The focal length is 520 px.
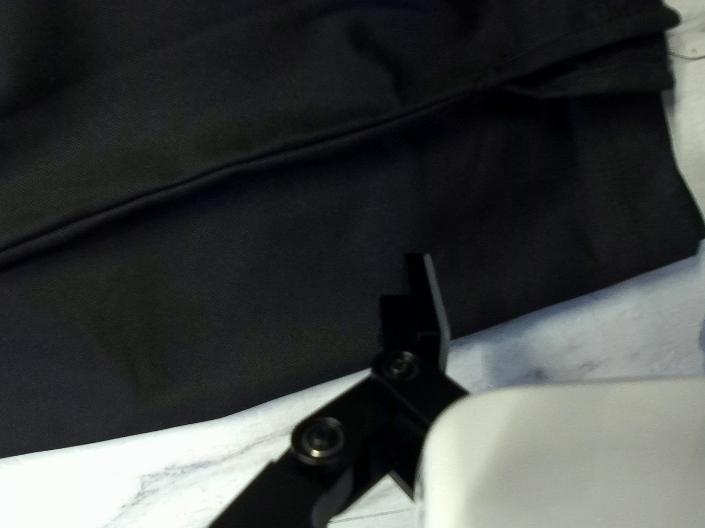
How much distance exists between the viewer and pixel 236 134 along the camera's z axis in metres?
0.18

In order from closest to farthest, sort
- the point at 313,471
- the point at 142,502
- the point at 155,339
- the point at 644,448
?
the point at 644,448 < the point at 313,471 < the point at 155,339 < the point at 142,502

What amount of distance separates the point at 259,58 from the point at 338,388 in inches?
5.20

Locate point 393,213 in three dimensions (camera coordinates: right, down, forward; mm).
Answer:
(15, -19, 192)

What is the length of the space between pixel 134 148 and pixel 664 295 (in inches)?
8.35

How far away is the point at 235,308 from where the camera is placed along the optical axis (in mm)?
201

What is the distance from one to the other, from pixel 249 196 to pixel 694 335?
191mm

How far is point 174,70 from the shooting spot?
0.582 feet

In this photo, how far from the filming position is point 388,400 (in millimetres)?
96

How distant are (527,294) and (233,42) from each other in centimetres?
14.0

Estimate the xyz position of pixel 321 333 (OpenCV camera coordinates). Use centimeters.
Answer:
(-1.2, 2.8, 20.4)

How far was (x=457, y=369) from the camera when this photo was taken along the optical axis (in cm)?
21.8

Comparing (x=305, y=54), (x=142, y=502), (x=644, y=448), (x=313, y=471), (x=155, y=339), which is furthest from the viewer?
(x=142, y=502)

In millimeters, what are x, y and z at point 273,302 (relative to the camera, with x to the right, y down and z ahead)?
(-30, 15, 201)

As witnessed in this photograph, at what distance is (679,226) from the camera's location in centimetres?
18.7

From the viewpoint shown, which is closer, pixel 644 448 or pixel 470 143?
pixel 644 448

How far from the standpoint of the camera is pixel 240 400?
0.21 metres

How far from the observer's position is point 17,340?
0.664ft

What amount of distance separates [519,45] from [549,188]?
2.00 inches

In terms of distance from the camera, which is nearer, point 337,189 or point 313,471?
point 313,471

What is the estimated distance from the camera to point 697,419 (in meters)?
0.07

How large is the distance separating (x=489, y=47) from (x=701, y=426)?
139 millimetres
